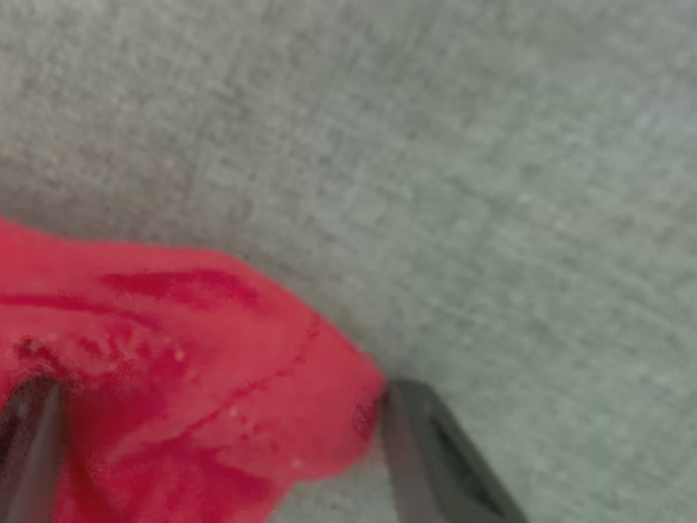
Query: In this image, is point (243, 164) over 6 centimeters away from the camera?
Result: yes
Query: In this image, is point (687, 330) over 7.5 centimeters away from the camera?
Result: yes
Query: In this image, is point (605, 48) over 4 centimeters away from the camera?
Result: yes
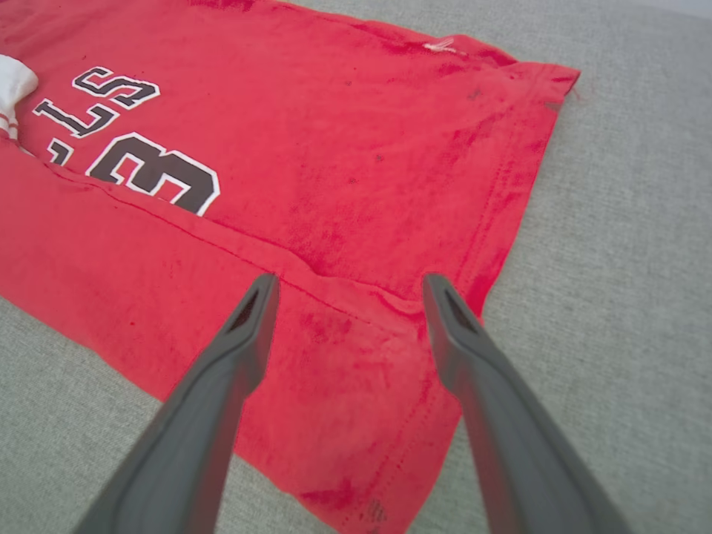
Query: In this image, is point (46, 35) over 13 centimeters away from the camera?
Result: yes
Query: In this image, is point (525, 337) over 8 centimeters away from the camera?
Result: yes
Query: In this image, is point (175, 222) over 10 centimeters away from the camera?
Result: yes
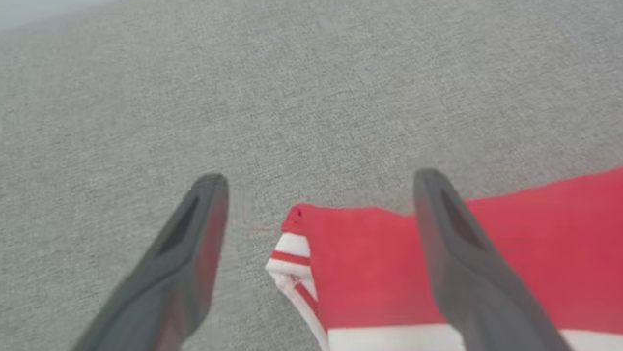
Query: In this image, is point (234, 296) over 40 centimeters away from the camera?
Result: no
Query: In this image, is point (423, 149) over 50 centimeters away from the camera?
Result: no
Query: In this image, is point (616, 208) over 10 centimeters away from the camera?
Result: yes
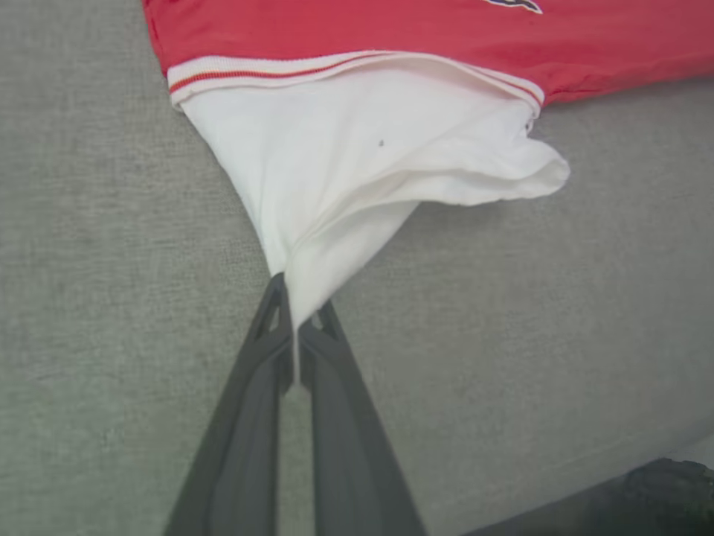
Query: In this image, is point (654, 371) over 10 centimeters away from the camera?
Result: yes
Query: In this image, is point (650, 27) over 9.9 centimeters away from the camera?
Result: yes
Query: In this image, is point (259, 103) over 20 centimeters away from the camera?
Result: no
